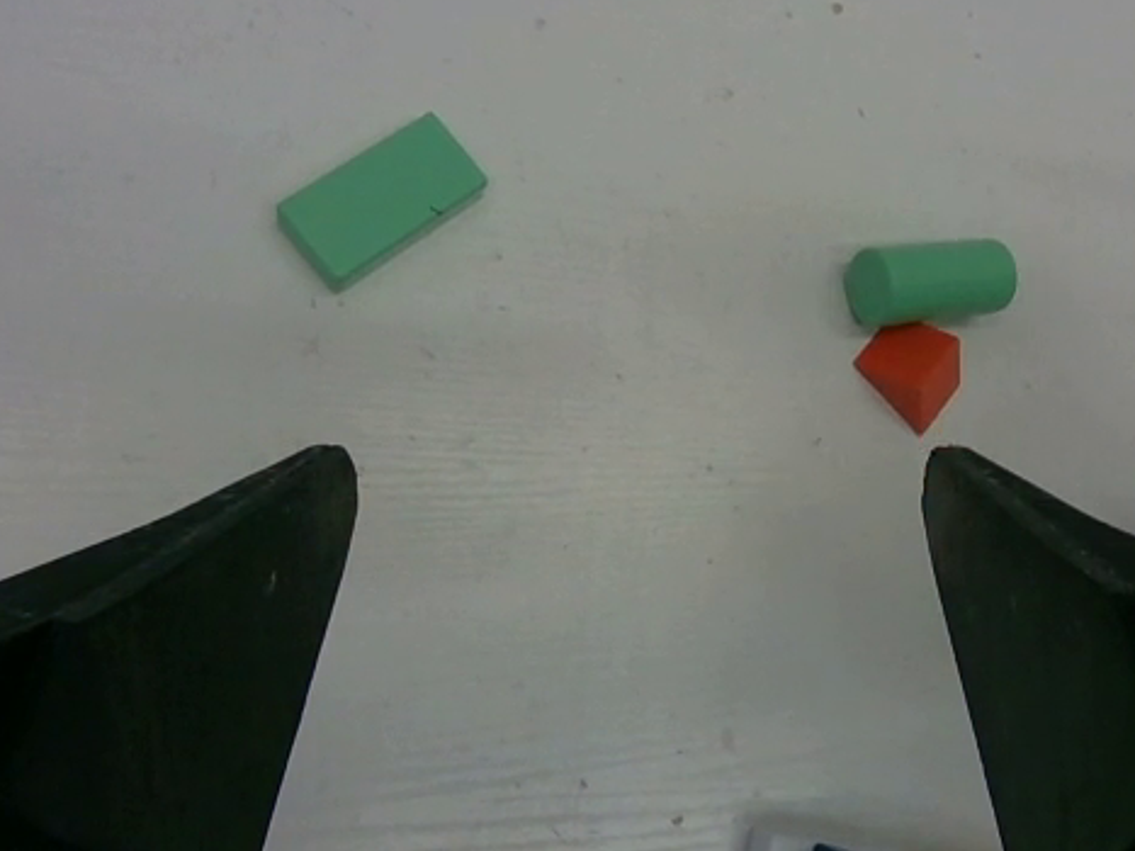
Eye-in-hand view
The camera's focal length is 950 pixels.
Would you mind estimating how wide the red block at pixel (910, 373) is, in metres? 0.035 m.
Is the flat mint green block at pixel (382, 198) farther from the camera than the cylinder at pixel (932, 280), or is it the other way around? The cylinder.
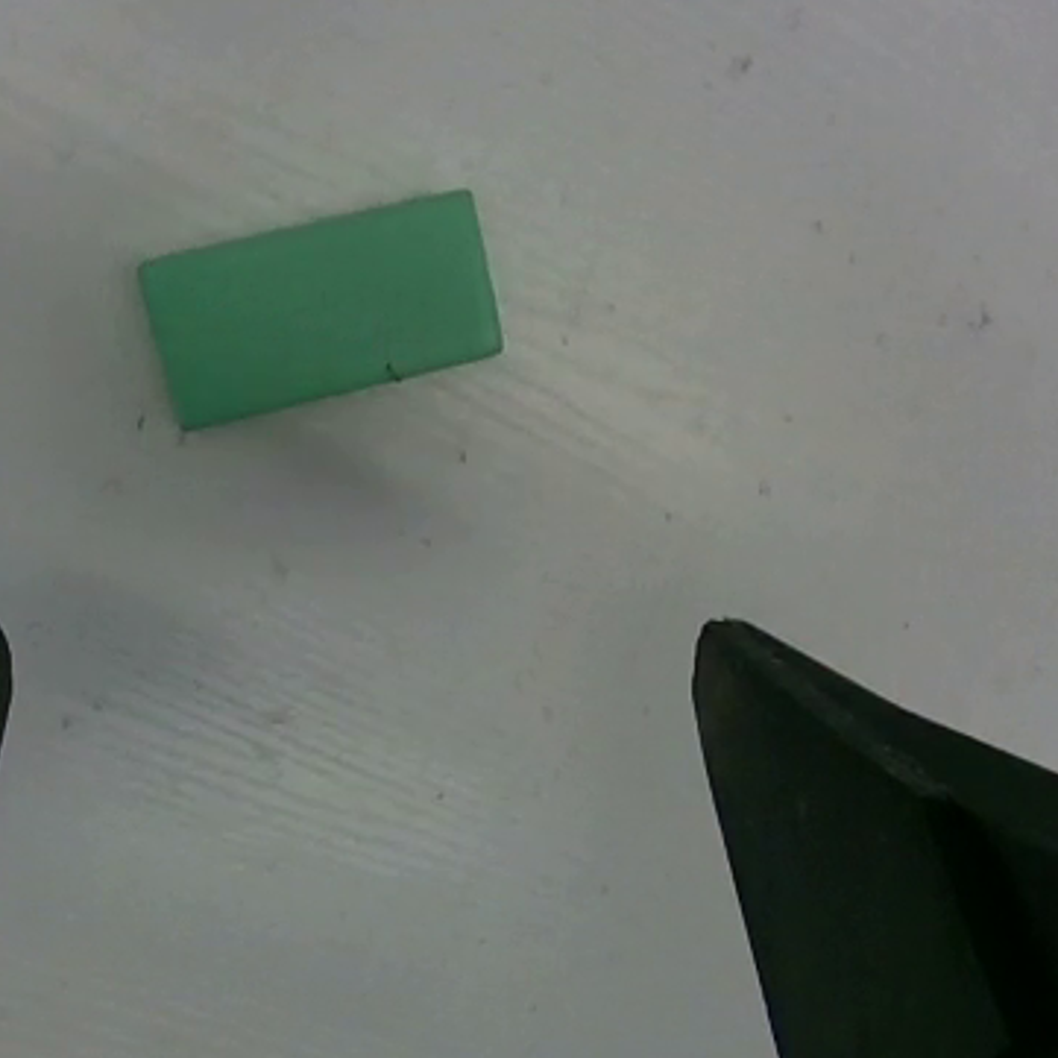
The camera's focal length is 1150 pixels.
Would you mind estimating how wide the flat green block at pixel (320, 312) is, in metres? 0.030 m.
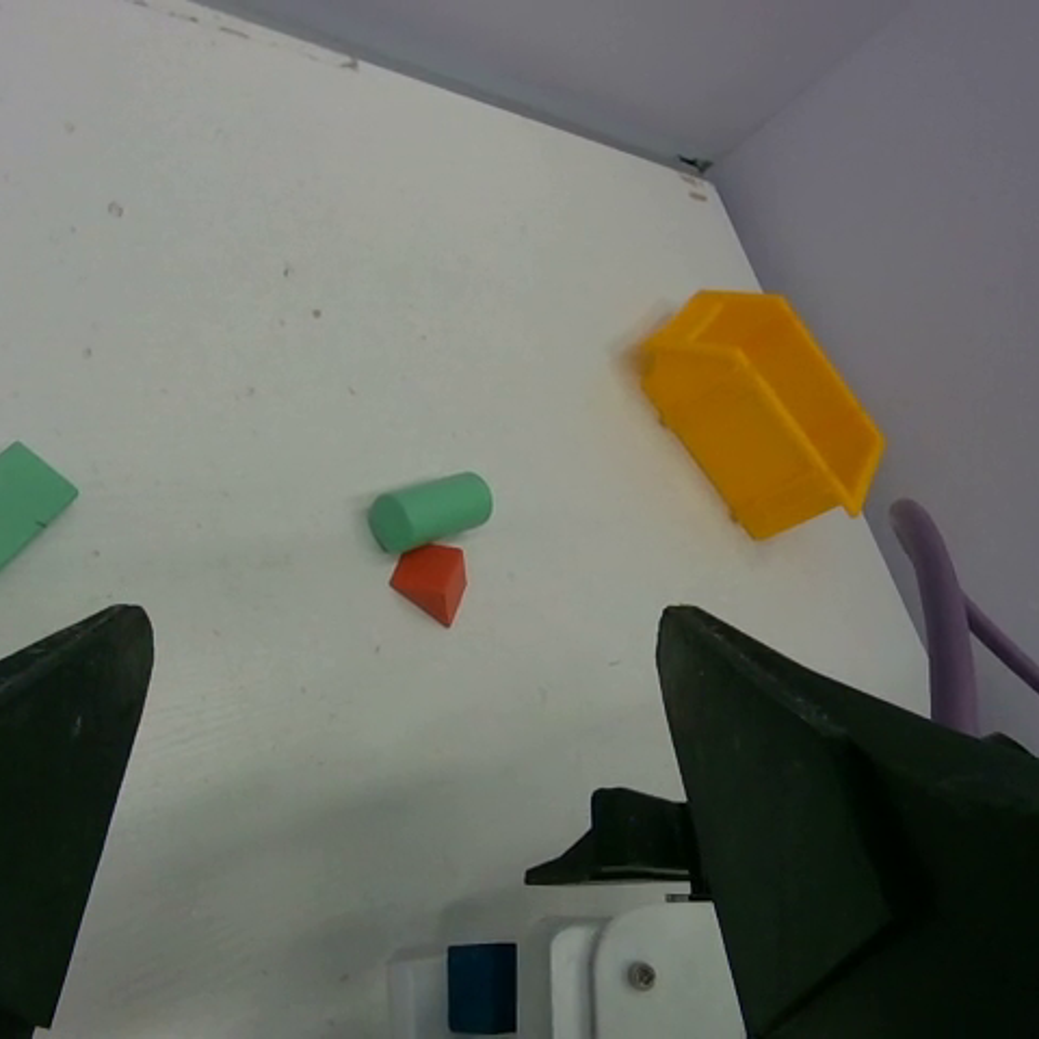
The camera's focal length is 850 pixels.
Would you mind estimating how wide the red wedge at pixel (433, 583) is, in metres? 0.037 m.
